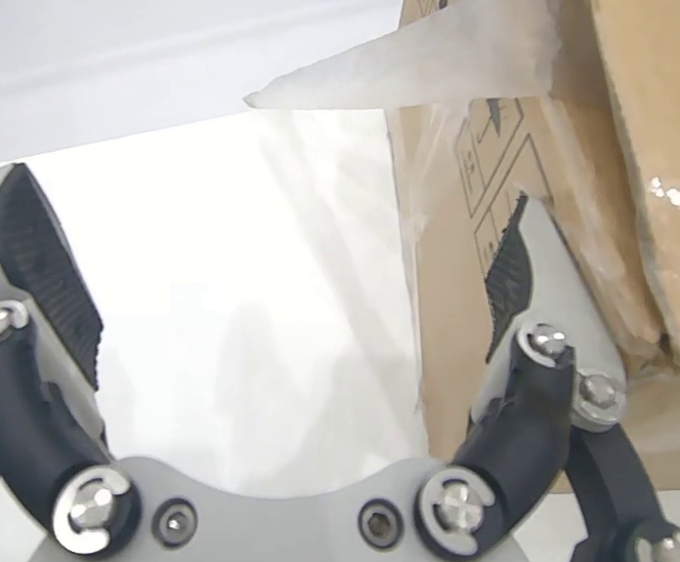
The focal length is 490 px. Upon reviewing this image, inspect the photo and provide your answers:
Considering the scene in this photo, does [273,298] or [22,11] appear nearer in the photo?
[273,298]

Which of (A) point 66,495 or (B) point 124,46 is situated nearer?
(A) point 66,495

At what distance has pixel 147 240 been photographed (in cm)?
27.3

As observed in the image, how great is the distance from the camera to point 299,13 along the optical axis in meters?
1.371

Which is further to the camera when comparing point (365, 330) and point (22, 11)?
point (22, 11)

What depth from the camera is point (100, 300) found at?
254 mm

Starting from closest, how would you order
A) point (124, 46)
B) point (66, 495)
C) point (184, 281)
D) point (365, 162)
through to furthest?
point (66, 495)
point (184, 281)
point (365, 162)
point (124, 46)

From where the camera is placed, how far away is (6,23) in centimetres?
125.6

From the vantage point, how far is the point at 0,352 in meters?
0.073

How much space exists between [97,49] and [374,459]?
141.9 cm

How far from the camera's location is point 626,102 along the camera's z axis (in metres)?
0.097

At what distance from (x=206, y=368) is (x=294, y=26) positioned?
4.434 ft

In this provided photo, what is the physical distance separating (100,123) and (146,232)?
1.019 m

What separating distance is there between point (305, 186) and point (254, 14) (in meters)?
1.314

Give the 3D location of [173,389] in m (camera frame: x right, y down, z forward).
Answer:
(-0.079, 0.052, 0.239)

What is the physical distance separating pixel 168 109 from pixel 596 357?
123.5cm

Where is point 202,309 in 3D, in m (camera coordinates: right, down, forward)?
(-0.071, 0.015, 0.258)

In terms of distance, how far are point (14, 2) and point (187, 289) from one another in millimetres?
1677

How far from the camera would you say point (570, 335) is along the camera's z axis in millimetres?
93

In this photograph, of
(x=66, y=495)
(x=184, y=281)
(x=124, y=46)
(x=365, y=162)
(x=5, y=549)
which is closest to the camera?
(x=66, y=495)

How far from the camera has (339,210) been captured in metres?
0.293

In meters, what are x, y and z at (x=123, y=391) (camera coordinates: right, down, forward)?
(-0.103, 0.053, 0.236)

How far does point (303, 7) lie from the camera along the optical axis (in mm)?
1387
